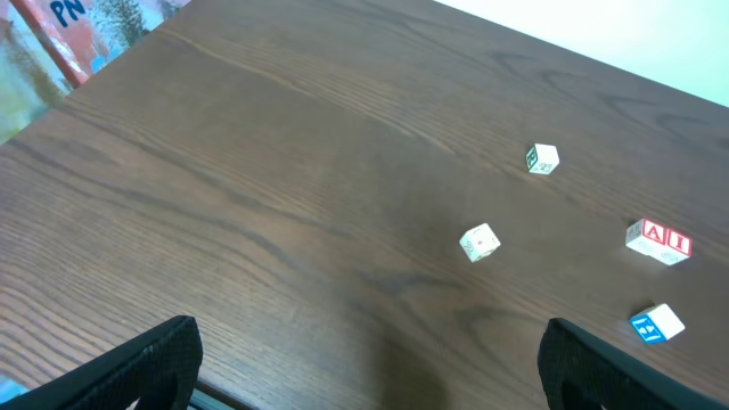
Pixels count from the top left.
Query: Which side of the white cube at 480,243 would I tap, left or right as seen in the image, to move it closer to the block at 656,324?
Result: Left
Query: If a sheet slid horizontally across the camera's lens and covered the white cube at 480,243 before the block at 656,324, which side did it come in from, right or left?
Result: Left
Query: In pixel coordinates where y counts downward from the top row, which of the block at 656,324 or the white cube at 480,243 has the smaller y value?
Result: The white cube
